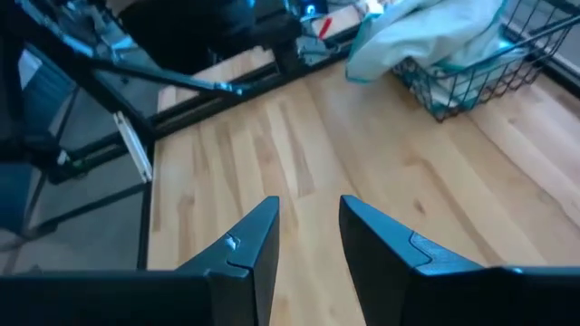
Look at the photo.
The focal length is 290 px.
The blue towels near [426, 36] has a depth from the camera of 40.4 cm.
distance from the blue towels near [426, 36] to the spot at pixel [74, 262] is roughly 210.5 cm
From where the picture was taken, the spot at pixel [449, 66] is about 44.7 cm away.
Between the spot at pixel [305, 48] and the spot at pixel [33, 215], the one that comes first in depth is the spot at pixel [305, 48].
In terms of distance to the camera, between the spot at pixel [409, 278] and the spot at pixel [74, 262] the larger belongs to the spot at pixel [74, 262].
The camera sees the spot at pixel [362, 284] at a depth of 8.4 cm.
